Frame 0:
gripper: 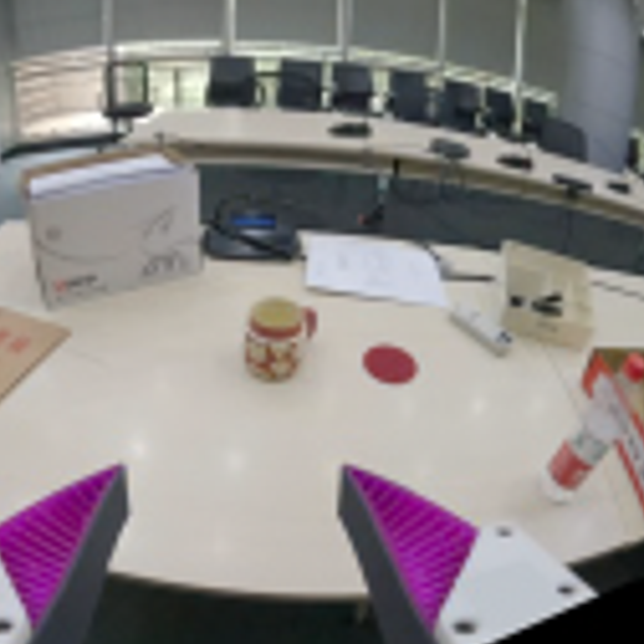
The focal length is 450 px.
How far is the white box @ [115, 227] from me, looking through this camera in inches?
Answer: ~27.5 inches
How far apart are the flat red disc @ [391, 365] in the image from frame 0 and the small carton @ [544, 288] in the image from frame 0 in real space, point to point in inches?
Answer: ~16.0 inches
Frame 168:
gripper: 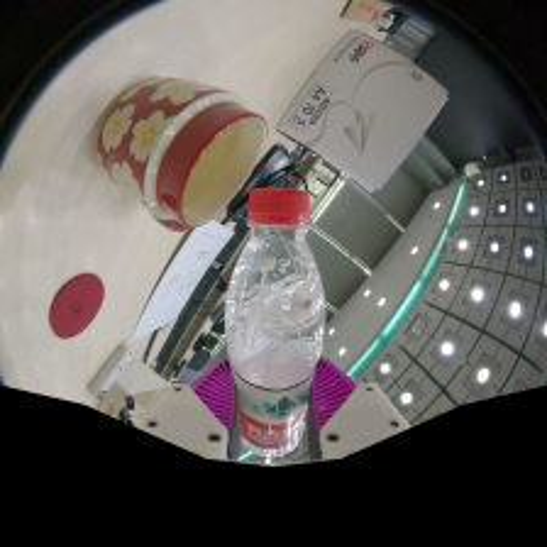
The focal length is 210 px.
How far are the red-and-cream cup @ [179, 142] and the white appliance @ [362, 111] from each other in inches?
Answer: ~13.5 inches
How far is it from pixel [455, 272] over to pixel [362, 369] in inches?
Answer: ~83.4 inches
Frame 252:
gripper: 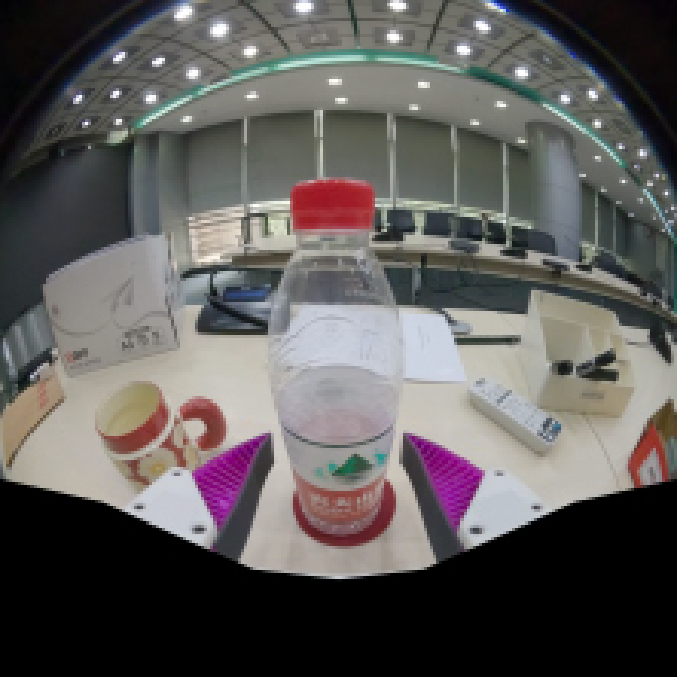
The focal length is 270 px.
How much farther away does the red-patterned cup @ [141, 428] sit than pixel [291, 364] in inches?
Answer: ~2.0 inches
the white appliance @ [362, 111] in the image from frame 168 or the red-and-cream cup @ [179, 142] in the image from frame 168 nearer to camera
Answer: the red-and-cream cup
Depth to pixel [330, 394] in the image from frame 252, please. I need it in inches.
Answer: ~3.9 inches
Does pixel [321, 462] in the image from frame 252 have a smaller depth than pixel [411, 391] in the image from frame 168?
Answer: yes
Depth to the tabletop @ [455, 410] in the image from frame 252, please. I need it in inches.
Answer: ~11.7 inches
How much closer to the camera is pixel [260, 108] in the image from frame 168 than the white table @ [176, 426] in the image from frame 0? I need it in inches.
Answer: 12.4 inches
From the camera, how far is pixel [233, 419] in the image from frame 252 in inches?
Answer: ~11.5 inches
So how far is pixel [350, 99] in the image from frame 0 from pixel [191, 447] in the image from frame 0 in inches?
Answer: ~201.4 inches
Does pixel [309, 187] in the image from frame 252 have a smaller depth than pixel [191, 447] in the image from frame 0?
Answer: yes
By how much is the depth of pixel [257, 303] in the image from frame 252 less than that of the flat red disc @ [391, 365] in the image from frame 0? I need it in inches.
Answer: 7.1 inches
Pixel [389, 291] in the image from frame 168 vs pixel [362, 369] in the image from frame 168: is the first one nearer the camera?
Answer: no
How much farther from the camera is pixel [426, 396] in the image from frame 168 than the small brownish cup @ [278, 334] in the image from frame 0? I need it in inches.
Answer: 34.1 inches
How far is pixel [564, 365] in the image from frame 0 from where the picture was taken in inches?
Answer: ~30.4 inches
